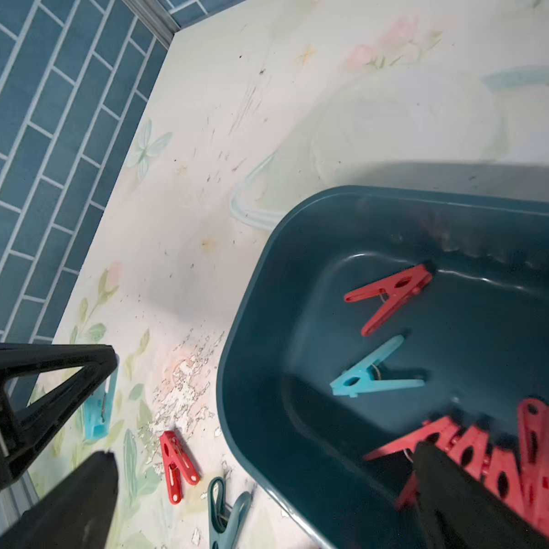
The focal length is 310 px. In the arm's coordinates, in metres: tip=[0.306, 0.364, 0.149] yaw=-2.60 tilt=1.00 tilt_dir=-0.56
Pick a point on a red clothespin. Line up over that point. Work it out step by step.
Red clothespin: pixel (400, 287)
Going straight down, the gripper lands at: (379, 441)
Gap right in the image ≈ 0.028 m
Gap up in the image ≈ 0.088 m
Image right, in the arm's axes = (cos(yaw), sin(yaw)) = (cos(-2.60), sin(-2.60)) = (-0.857, -0.516)
Image up, in the arm's axes = (-sin(yaw), cos(yaw)) = (0.516, -0.857)
Move = gap right × image right + gap up × image up = 0.028 × (-0.857, -0.516) + 0.088 × (0.516, -0.857) = (0.021, -0.090) m
Goal = tip + move = (0.306, 0.364) + (0.021, -0.090) = (0.327, 0.274) m
Distance to move = √(0.021² + (-0.090)²) = 0.092 m
Lined up to begin with (within 0.02 m)? 0.092 ≥ 0.02, so no
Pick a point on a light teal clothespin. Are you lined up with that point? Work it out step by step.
Light teal clothespin: pixel (360, 380)
Going straight down, the gripper lands at: (379, 441)
Gap right in the image ≈ -0.005 m
Gap up in the image ≈ 0.033 m
Image right, in the arm's axes = (cos(yaw), sin(yaw)) = (cos(-2.60), sin(-2.60)) = (-0.857, -0.516)
Image up, in the arm's axes = (-sin(yaw), cos(yaw)) = (0.516, -0.857)
Move = gap right × image right + gap up × image up = -0.005 × (-0.857, -0.516) + 0.033 × (0.516, -0.857) = (0.021, -0.026) m
Goal = tip + move = (0.306, 0.364) + (0.021, -0.026) = (0.327, 0.338) m
Distance to move = √(0.021² + (-0.026)²) = 0.033 m
Lined up (within 0.02 m)? 0.033 ≥ 0.02, so no
